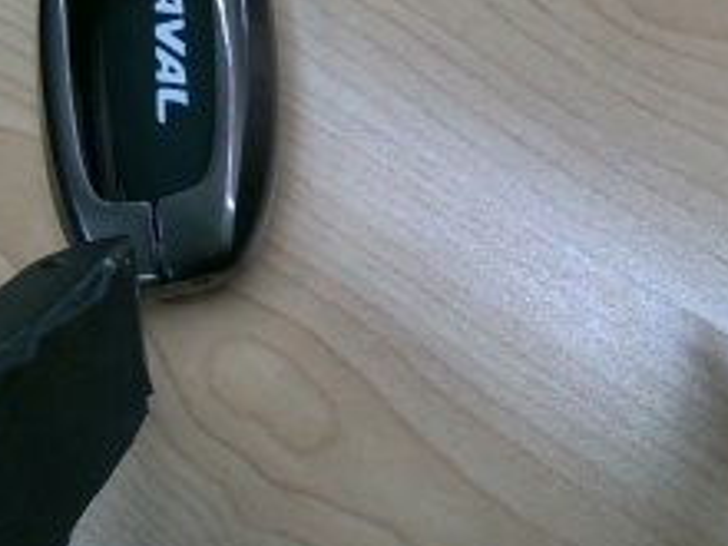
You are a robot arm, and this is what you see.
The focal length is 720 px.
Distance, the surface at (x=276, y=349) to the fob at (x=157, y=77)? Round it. It comes to 0.05m.
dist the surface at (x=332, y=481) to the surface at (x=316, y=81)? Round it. Close to 0.07m.
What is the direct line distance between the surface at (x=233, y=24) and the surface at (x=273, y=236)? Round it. I'd say 0.04m.
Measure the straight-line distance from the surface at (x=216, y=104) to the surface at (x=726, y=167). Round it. Just about 0.09m.
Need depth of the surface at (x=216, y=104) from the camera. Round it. Around 0.12m.
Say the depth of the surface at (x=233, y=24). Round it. That's 0.12m.
